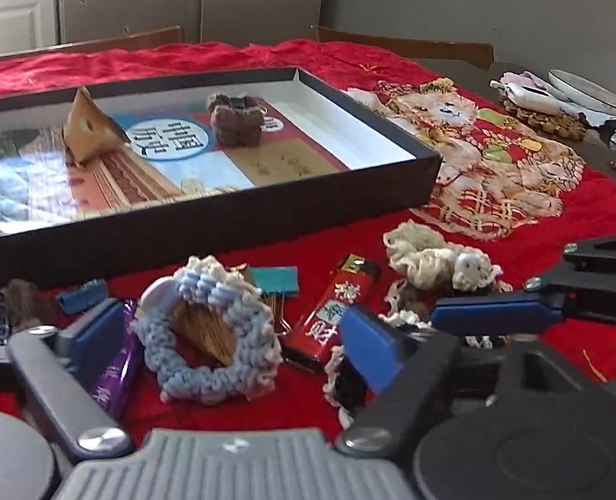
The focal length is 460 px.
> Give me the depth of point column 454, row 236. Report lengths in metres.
About 0.317m
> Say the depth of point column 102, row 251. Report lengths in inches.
About 8.7in
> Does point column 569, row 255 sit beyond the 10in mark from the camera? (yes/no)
No
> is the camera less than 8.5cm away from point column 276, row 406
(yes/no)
No
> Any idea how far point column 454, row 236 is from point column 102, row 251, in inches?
About 9.2in
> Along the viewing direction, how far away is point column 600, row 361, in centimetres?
About 23.3cm
